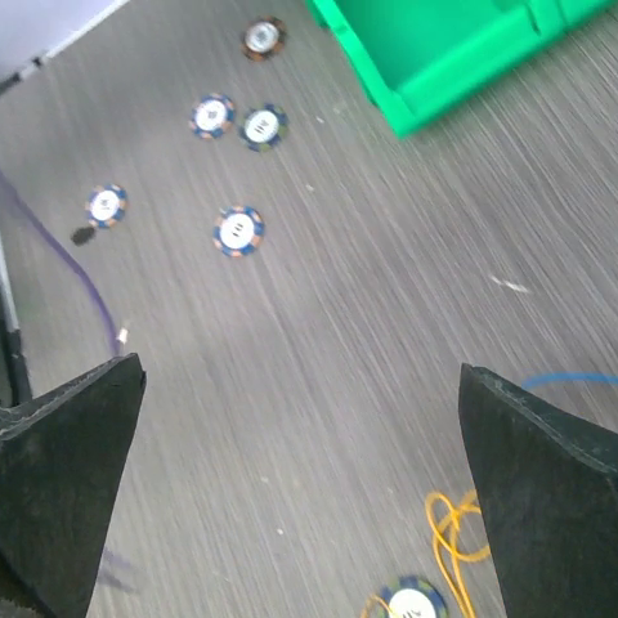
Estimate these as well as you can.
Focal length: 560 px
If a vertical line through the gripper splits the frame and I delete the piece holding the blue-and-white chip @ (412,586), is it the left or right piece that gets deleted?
Right.

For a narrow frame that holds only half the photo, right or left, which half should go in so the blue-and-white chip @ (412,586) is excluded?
Left.

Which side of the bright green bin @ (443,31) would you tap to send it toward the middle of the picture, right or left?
Right.

